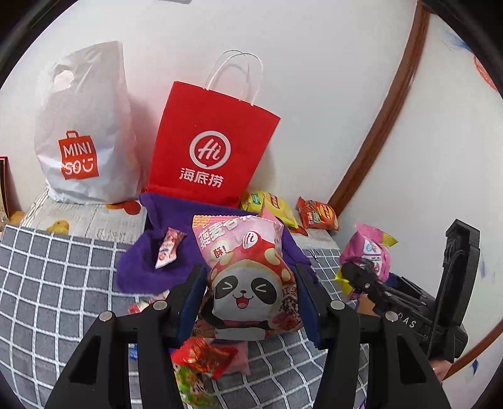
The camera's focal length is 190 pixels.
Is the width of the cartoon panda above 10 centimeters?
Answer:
no
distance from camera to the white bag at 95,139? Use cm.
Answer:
around 23.3 centimeters
